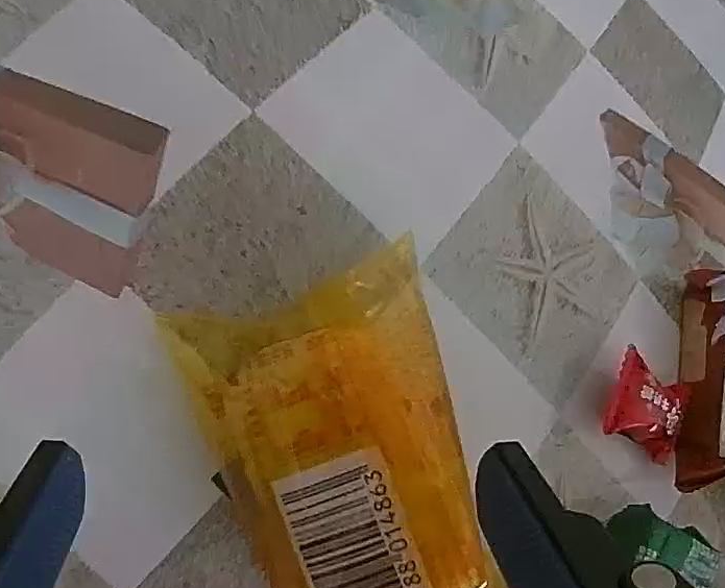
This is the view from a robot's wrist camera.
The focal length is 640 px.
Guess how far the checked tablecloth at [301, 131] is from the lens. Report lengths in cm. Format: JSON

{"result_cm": 18.4}

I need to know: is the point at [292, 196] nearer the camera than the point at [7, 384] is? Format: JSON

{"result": false}

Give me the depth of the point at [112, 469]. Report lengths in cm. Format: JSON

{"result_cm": 15.0}

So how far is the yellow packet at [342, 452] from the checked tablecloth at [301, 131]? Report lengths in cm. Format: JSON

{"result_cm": 9.8}

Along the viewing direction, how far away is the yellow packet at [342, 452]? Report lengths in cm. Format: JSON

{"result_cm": 12.9}

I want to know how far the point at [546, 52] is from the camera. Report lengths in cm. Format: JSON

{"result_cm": 22.3}

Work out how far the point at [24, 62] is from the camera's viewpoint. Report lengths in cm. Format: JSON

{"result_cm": 15.9}

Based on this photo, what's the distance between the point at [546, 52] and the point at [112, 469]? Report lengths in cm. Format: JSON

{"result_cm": 20.3}

